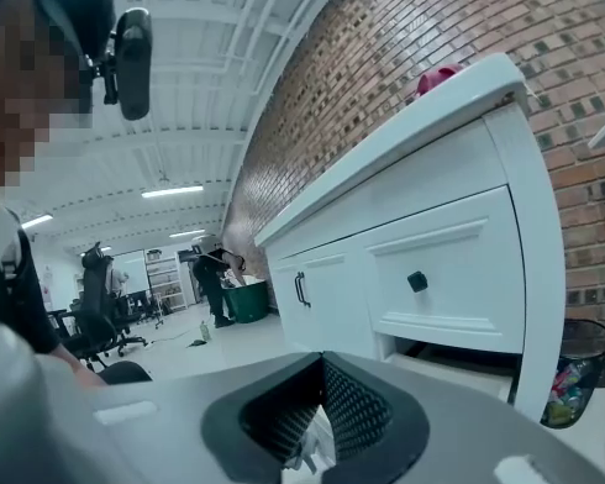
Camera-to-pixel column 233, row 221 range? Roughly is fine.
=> Approx. 436 centimeters
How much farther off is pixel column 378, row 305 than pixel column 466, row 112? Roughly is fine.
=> Approx. 20 centimeters
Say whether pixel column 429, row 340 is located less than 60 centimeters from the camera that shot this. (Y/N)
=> Y
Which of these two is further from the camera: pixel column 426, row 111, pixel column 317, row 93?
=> Pixel column 317, row 93
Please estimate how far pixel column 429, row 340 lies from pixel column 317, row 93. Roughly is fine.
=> Approx. 154 centimeters
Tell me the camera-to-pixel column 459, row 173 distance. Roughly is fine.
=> Approx. 19 centimeters
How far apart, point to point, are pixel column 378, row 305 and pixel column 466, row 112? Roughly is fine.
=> Approx. 36 centimeters
